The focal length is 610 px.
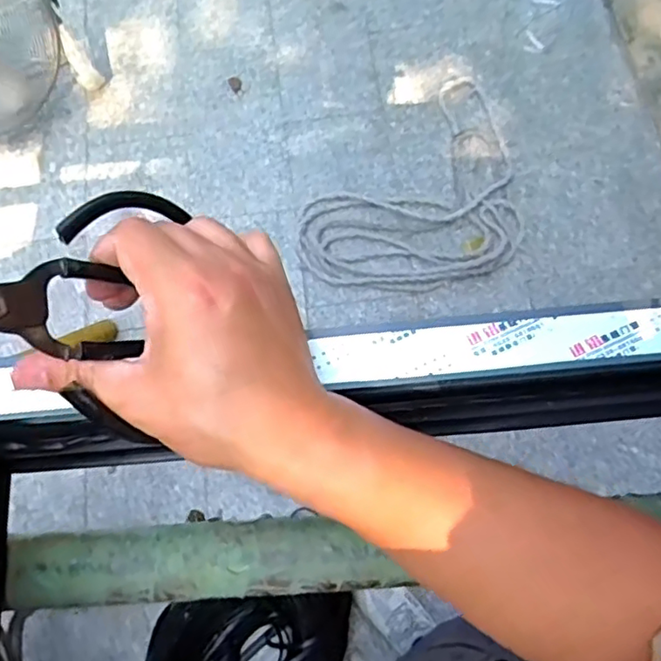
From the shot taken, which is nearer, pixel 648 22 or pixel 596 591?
pixel 596 591

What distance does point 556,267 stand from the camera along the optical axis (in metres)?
1.68

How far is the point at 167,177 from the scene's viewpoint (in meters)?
1.82

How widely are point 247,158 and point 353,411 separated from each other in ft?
5.25

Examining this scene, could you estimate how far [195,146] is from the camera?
182.3 centimetres

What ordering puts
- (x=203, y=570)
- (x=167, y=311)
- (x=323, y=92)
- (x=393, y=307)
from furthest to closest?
(x=323, y=92) > (x=393, y=307) > (x=203, y=570) > (x=167, y=311)

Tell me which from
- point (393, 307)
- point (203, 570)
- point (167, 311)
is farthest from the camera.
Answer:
point (393, 307)

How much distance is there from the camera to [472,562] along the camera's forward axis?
0.31 metres

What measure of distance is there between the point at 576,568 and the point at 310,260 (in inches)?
55.02

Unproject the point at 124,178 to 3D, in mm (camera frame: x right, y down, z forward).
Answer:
(-616, -454, 1825)

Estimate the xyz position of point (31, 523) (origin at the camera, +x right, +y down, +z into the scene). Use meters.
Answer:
(-0.706, 0.457, 1.445)

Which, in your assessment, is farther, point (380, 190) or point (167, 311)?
point (380, 190)

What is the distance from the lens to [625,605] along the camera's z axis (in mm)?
299

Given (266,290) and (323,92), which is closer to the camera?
(266,290)

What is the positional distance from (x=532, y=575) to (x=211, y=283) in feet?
0.71

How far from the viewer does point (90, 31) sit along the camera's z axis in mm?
2053

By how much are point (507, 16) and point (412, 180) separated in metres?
0.78

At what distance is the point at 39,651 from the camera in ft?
4.46

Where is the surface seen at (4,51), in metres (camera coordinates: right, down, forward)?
(-0.909, -0.778, 1.707)

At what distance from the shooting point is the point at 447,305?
5.511 feet

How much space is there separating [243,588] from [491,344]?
22.7 cm

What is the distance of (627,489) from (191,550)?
1399mm

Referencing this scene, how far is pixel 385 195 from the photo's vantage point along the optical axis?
1.76 meters
